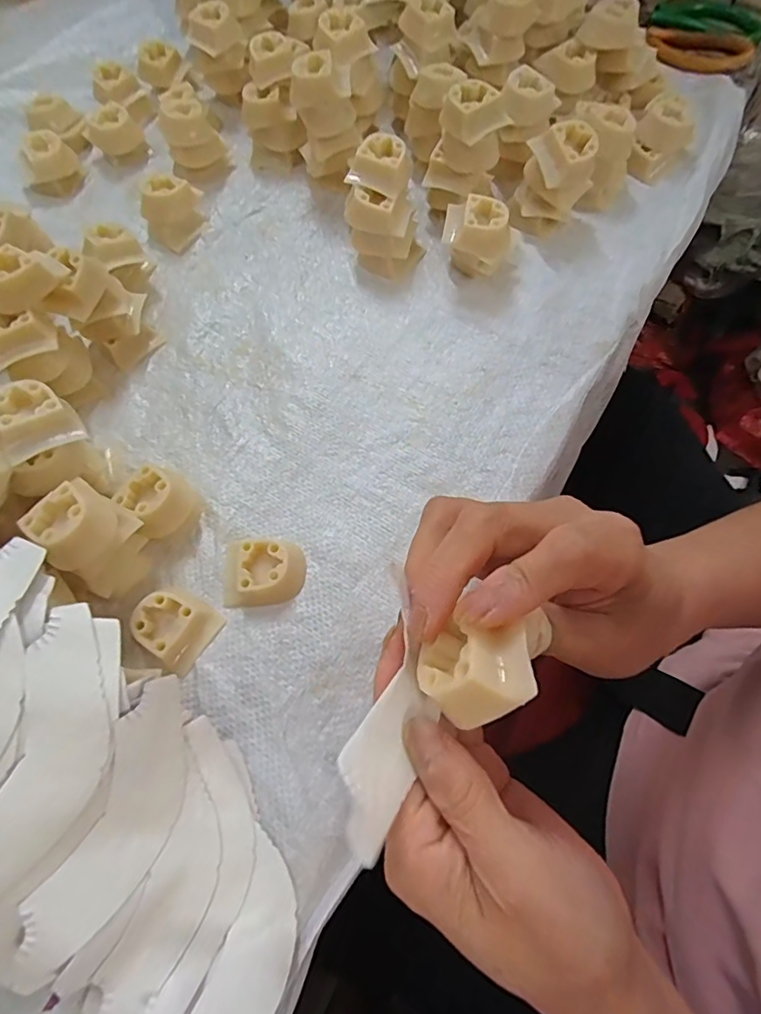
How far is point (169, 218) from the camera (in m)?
0.386
